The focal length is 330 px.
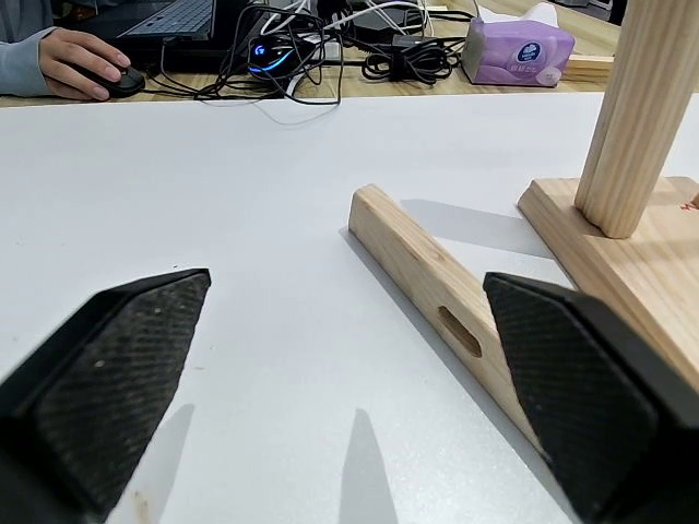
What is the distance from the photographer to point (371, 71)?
47.8 cm

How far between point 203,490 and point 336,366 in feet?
0.255

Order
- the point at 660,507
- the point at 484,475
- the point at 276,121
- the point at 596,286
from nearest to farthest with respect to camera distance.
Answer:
the point at 660,507
the point at 484,475
the point at 596,286
the point at 276,121

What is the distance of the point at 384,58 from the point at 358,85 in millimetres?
65

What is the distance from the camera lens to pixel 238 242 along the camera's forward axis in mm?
238

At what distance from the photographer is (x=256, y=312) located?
7.81 inches

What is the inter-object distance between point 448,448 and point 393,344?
0.056 metres

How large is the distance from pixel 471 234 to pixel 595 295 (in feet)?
0.288

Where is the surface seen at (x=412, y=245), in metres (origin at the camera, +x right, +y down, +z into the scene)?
(0.037, -0.016, 0.190)

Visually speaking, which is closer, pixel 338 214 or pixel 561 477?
pixel 561 477

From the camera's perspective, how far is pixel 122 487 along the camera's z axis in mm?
62

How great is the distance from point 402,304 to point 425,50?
44.5cm

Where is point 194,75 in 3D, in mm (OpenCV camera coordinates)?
(-212, -271, 458)

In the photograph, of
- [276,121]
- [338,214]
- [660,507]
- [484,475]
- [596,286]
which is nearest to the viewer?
[660,507]

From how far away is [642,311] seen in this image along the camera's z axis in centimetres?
17.7

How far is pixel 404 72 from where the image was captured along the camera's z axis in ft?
1.574

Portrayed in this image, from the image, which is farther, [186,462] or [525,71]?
[525,71]

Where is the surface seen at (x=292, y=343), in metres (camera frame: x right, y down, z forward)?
(-0.032, 0.040, 0.185)

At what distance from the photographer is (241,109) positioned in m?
0.389

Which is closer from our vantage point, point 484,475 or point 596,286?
point 484,475

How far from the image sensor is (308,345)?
184 mm

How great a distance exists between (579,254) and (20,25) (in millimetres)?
948

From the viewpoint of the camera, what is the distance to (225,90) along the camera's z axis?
1.411ft
